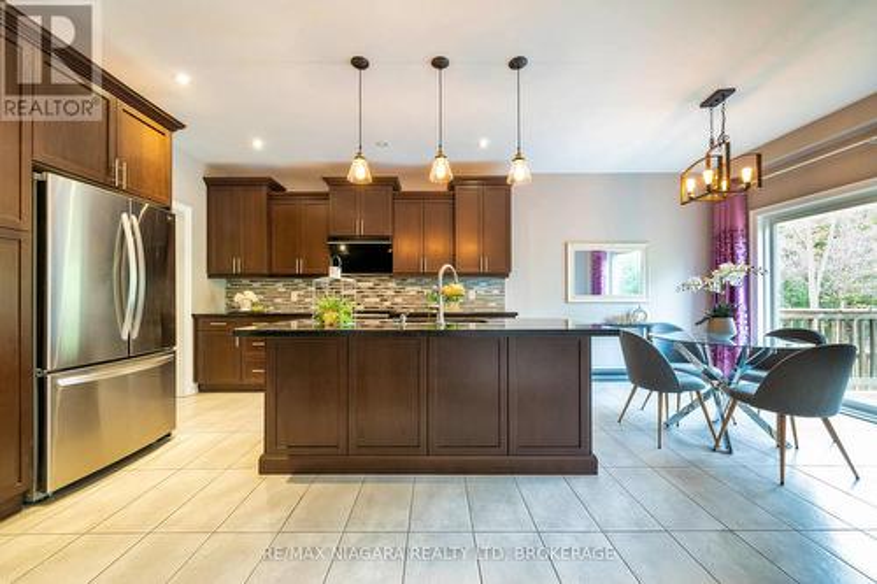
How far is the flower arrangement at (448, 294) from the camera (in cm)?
272.7
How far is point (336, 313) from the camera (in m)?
2.65
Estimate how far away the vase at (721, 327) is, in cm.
307.2
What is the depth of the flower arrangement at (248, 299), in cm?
482.0
